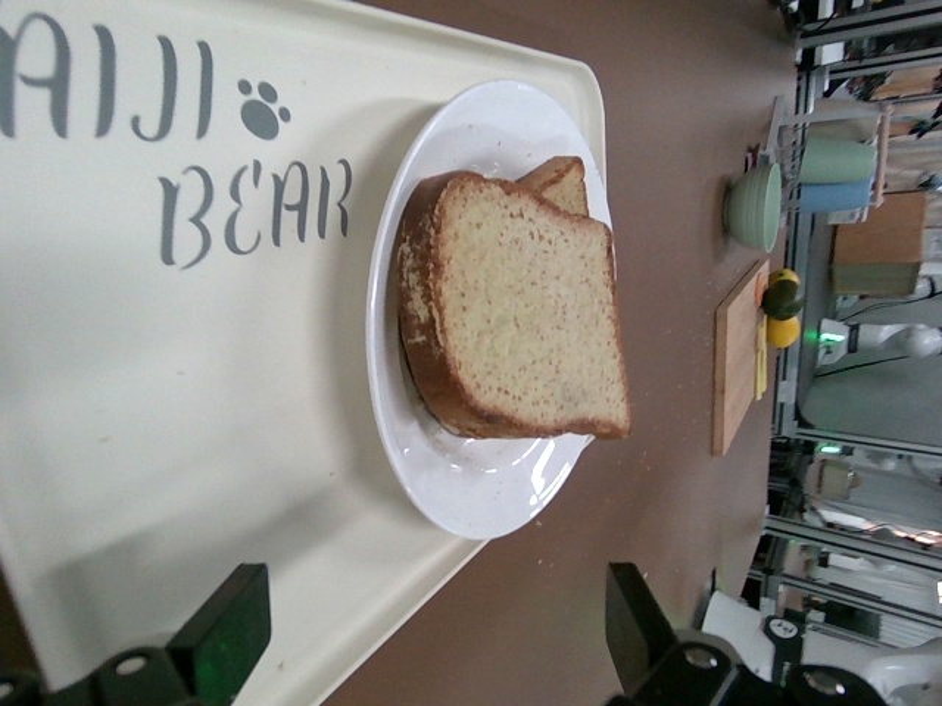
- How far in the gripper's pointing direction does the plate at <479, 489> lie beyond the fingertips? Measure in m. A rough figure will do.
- I'd say 0.13 metres.
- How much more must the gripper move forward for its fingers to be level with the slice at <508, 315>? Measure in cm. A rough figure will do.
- 7 centimetres or so.
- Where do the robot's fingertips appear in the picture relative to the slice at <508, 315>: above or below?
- The robot's fingertips appear below the slice at <508, 315> in the picture.
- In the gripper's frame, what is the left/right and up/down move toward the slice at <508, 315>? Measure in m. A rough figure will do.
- It's 0.02 metres to the right and 0.07 metres up.
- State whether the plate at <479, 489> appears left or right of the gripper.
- right
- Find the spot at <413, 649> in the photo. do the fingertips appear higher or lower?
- In the photo, the fingertips appear higher than the spot at <413, 649>.
